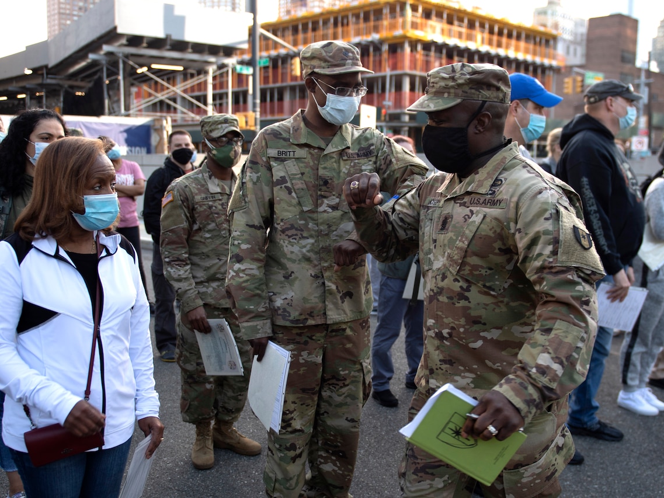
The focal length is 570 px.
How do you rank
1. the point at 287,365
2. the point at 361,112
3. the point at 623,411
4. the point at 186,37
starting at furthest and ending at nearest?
the point at 186,37 → the point at 361,112 → the point at 623,411 → the point at 287,365

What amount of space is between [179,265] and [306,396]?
134 cm

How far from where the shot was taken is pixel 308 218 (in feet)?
8.78

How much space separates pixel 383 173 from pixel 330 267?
1.80ft

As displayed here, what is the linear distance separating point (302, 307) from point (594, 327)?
1.28 m

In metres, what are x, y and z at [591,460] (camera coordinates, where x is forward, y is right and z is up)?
(3.75, 1.69, -1.38)

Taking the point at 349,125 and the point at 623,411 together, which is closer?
the point at 349,125

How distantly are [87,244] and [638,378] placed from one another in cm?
437

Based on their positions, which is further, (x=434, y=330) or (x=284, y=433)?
(x=284, y=433)

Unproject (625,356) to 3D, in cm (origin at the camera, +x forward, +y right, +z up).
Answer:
(467, 237, -87)

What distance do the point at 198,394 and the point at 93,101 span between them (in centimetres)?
3267

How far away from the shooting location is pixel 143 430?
6.91ft

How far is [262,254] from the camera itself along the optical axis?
2.65 metres

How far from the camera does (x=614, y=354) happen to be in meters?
5.98

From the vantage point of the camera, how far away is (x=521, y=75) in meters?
3.64

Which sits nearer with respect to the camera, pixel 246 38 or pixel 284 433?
pixel 284 433

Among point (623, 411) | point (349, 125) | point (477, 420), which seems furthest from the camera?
point (623, 411)

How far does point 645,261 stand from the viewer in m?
4.69

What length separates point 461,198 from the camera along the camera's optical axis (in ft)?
6.71

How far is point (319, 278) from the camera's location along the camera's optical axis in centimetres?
267

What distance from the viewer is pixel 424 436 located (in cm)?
164

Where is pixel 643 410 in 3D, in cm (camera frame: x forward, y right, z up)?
(449, 242, -126)

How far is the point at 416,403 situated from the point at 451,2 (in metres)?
50.7
